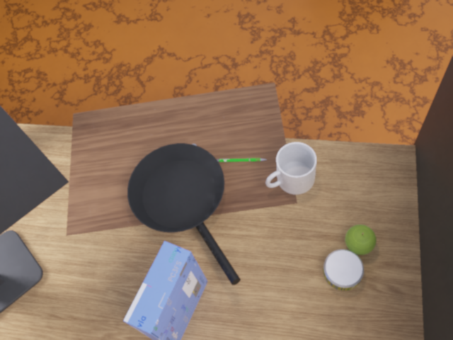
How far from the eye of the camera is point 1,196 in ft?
3.302

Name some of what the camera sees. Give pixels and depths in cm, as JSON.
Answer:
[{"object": "mug", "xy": [296, 166], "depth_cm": 122.0}, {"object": "can", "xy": [343, 270], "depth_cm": 105.7}]

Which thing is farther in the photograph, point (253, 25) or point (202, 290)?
point (253, 25)

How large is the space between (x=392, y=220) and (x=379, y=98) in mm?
1114

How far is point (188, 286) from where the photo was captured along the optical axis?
987 mm

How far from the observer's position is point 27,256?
118.6 cm

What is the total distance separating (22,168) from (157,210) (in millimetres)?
340

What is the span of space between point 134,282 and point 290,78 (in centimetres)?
137.5

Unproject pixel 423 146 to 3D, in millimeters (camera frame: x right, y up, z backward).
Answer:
(451, 54, -1123)

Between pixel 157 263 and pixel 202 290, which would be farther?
pixel 202 290

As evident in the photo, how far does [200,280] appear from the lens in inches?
41.55

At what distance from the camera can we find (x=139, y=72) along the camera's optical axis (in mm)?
2345

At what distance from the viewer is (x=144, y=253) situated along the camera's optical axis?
116.4cm

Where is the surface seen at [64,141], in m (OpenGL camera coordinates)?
(-0.445, 0.078, -1.343)

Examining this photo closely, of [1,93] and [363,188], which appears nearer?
[363,188]

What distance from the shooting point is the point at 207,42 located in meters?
2.381

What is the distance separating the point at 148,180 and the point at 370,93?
1265mm

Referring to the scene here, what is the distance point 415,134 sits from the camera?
2019mm
